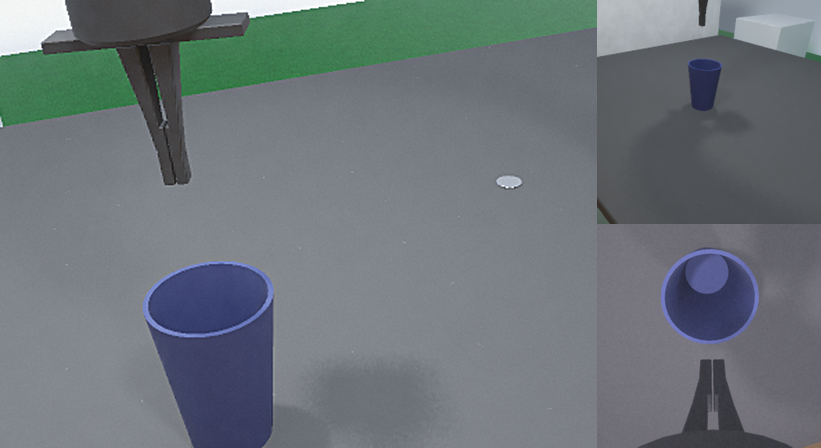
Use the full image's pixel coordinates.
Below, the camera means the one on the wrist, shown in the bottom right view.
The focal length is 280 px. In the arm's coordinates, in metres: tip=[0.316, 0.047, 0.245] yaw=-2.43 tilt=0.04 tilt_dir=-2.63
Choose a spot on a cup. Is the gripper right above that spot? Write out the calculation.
Cup: at (709, 296)
Going straight down, the gripper lands at: (705, 283)
Gap right in the picture ≈ 0.004 m
Gap up in the picture ≈ -0.012 m
Picture right, in the arm's axes = (cos(yaw), sin(yaw)) = (cos(-2.43), sin(-2.43)) = (-0.757, -0.653)
Picture up, in the arm's axes = (-sin(yaw), cos(yaw)) = (0.653, -0.757)
Move = gap right × picture right + gap up × picture up = 0.004 × (-0.757, -0.653) + (-0.012) × (0.653, -0.757) = (-0.011, 0.006) m
New position = tip + move = (0.316, 0.047) + (-0.011, 0.006) = (0.305, 0.053) m
Length of the move = √((-0.011)² + 0.006²) = 0.013 m
Lined up (within 0.02 m)? 0.013 < 0.02, so yes
